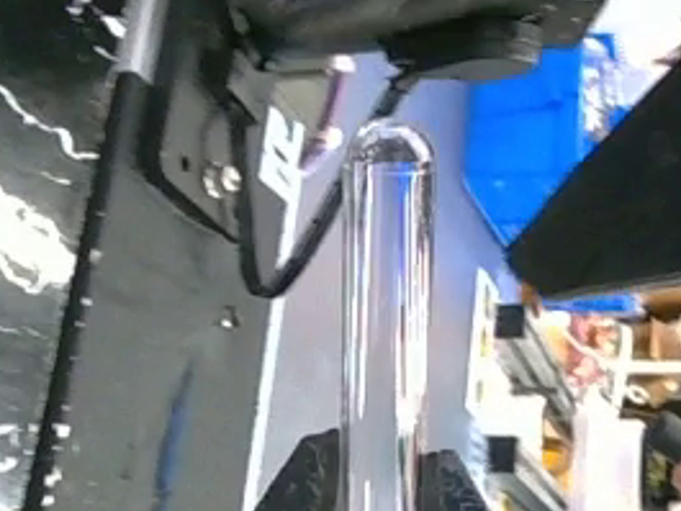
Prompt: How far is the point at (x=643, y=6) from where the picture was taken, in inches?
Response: 13.5 inches

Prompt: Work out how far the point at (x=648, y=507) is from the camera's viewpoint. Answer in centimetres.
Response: 101.2 centimetres

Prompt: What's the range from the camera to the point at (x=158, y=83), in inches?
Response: 14.1 inches

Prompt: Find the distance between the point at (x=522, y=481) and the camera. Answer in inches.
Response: 32.1 inches

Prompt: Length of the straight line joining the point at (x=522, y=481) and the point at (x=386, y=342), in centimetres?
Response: 71.6 centimetres

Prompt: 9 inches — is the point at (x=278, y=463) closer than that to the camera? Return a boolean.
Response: False

